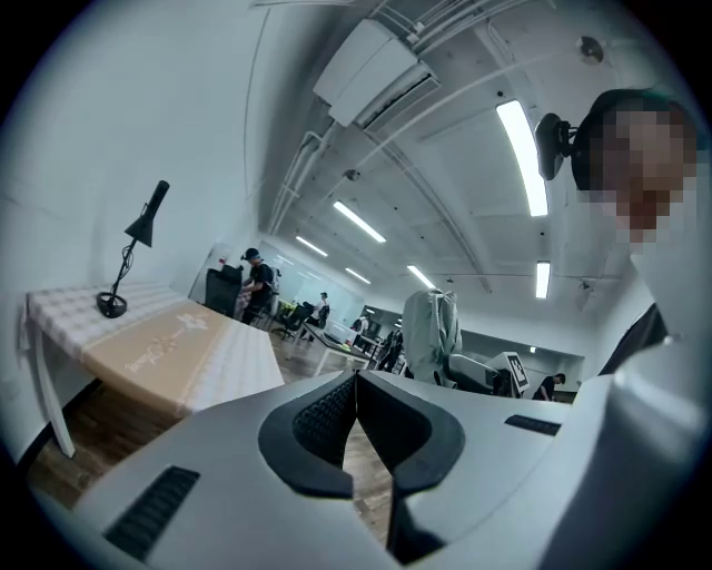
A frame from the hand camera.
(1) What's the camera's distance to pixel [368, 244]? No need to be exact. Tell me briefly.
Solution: Around 5.3 meters.
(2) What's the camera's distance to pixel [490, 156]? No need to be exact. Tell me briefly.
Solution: Around 1.4 meters.
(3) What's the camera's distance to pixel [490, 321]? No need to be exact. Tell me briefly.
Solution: Around 3.7 meters.
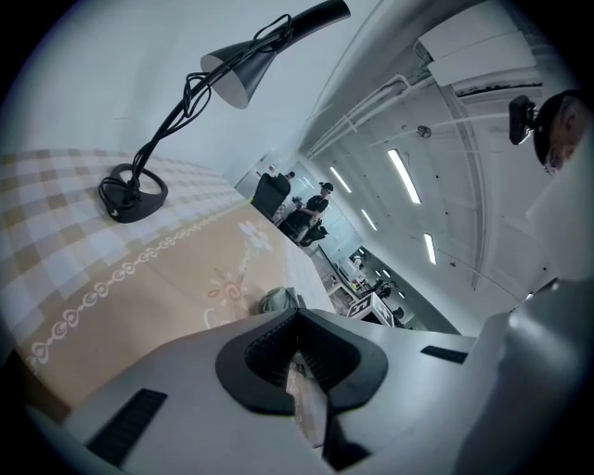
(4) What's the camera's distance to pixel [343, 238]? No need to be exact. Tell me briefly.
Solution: Around 4.9 meters.
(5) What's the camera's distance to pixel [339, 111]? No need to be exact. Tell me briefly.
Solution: Around 2.4 meters.
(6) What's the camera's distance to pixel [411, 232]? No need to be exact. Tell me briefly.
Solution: Around 4.2 meters.
